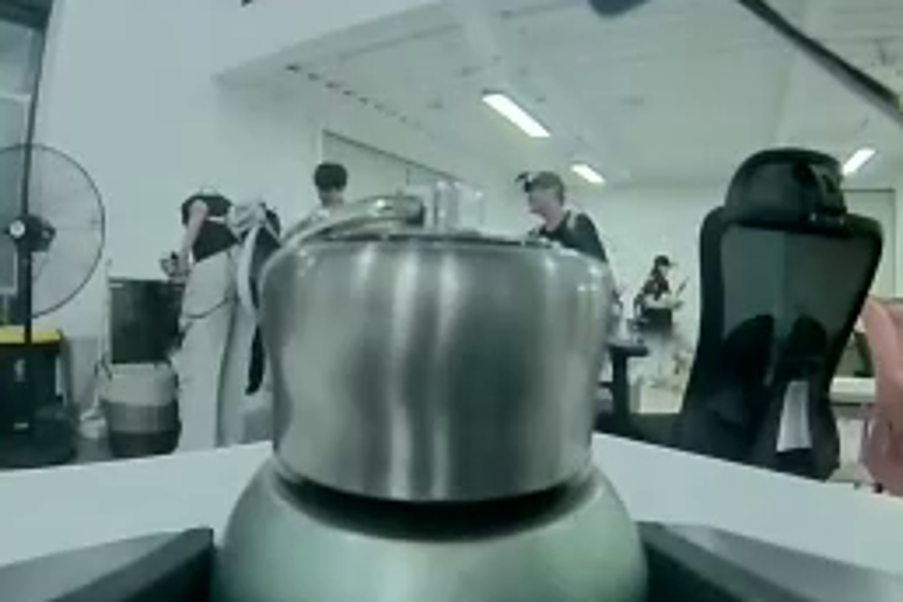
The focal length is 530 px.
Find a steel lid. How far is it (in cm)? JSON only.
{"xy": [418, 358], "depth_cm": 6.9}
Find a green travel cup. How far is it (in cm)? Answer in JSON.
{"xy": [425, 586], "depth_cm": 6.6}
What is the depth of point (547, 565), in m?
0.070
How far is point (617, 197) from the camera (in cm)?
502.3
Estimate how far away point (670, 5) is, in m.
2.584
